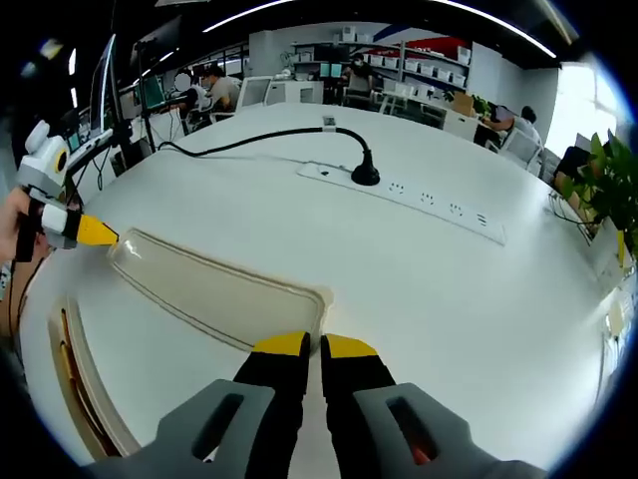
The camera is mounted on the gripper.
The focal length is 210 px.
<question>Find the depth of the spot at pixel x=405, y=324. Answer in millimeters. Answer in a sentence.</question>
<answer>Seen from the camera, the spot at pixel x=405, y=324 lies at a depth of 126 mm.</answer>
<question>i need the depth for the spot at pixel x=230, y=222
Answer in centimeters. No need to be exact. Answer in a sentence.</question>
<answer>The spot at pixel x=230, y=222 lies at roughly 20 cm from the camera.</answer>
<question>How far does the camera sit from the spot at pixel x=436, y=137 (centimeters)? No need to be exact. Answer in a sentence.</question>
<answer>The distance from the camera to the spot at pixel x=436, y=137 is 49 cm.</answer>
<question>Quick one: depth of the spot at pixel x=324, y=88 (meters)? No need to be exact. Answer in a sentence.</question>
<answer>The camera is separated from the spot at pixel x=324, y=88 by 3.16 m.</answer>
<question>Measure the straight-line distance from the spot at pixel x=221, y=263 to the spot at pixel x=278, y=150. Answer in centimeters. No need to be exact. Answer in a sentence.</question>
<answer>The spot at pixel x=221, y=263 and the spot at pixel x=278, y=150 are 25 cm apart.</answer>
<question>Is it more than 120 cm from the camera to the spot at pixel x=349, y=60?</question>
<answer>Yes</answer>
